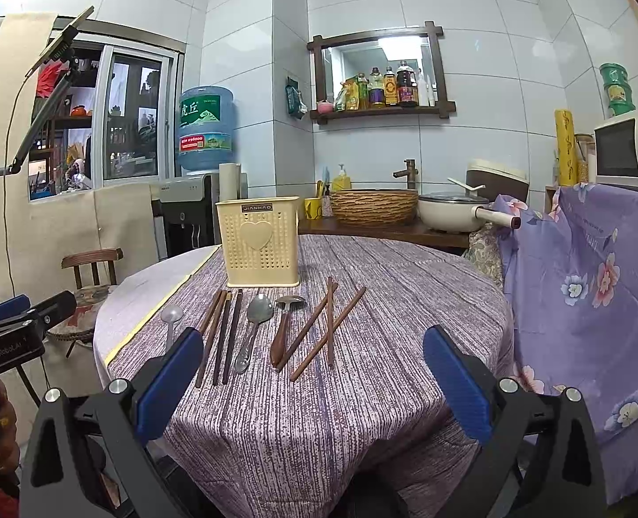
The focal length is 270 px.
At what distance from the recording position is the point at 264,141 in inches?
43.99

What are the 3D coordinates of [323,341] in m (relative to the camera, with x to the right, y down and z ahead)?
(0.006, 0.094, 0.303)

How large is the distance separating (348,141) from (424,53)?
2.191 ft

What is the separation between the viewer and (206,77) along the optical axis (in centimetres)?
115.4

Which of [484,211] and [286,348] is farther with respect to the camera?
[484,211]

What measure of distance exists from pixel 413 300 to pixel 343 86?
125.2cm

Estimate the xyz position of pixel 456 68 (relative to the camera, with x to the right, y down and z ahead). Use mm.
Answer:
(709, -955, 1002)

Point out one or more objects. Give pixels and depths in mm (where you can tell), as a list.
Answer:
- clear long spoon [171, 319]
- woven basin [374, 206]: 978 mm
- floral purple cover [587, 301]
- pot [454, 215]: 827 mm
- wooden-handled spoon [284, 323]: 326 mm
- metal spoon [255, 328]: 331 mm

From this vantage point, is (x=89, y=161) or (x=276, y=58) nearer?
(x=89, y=161)

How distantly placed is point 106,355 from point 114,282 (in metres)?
0.712

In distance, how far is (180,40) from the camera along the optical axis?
0.969 metres

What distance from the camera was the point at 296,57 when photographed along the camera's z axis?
116.5 cm

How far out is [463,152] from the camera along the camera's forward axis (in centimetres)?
113.3

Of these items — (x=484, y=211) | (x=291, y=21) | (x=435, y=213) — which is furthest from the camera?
(x=291, y=21)

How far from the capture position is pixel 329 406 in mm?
206

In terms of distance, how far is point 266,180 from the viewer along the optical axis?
116.6cm

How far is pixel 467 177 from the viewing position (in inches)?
40.86

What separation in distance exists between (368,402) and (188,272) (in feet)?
1.613
